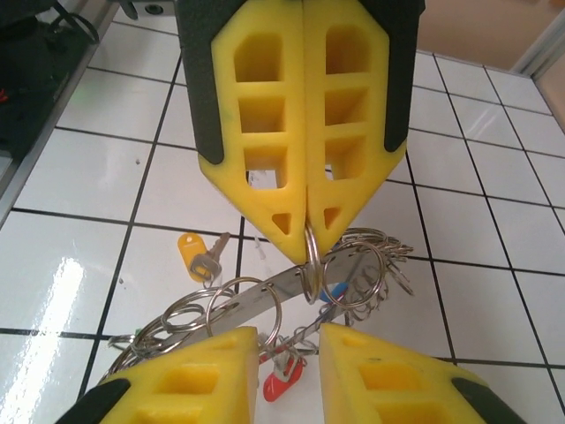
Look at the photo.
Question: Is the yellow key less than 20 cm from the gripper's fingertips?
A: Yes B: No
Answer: B

